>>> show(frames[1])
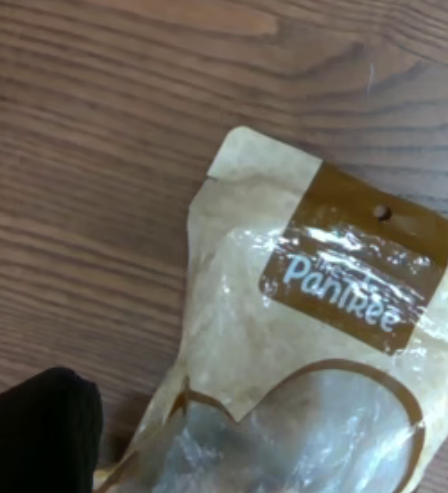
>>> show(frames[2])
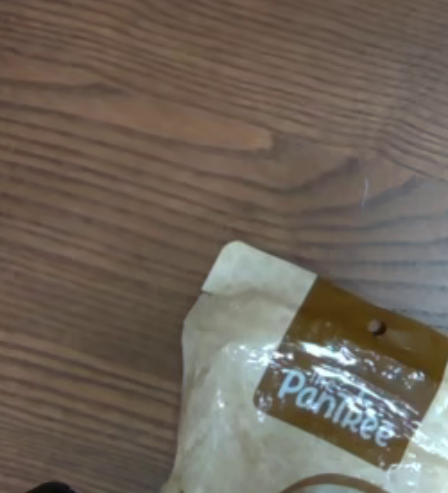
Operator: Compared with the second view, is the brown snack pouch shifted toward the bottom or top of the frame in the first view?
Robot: top
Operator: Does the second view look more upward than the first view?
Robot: yes
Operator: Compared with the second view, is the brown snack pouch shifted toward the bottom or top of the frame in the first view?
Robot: top
